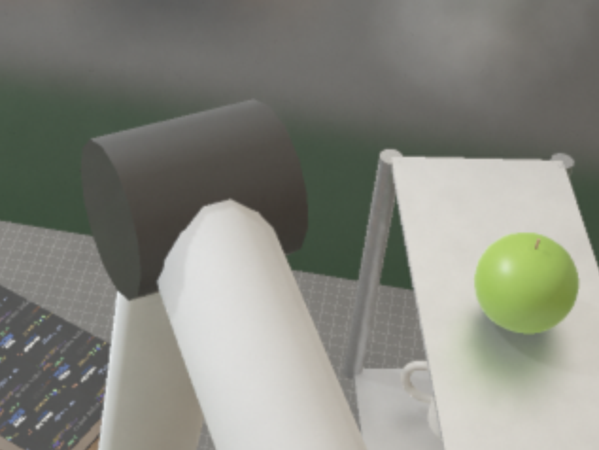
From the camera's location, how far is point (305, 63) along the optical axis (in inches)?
62.04

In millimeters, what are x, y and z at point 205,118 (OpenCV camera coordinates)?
(-45, -51, 643)

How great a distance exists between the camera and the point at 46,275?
1540 millimetres

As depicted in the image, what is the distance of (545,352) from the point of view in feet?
3.621

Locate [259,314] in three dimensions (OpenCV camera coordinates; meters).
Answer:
(-0.017, 0.039, 0.589)

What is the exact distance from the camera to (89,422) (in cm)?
135.3

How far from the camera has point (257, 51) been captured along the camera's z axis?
157.4 cm

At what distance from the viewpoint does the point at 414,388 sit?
1423mm

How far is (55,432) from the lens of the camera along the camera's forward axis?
1.341 metres

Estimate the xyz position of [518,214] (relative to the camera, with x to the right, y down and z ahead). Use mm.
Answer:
(197, -10, 1224)

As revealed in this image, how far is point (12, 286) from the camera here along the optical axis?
4.994ft

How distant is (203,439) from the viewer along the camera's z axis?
1.391 meters
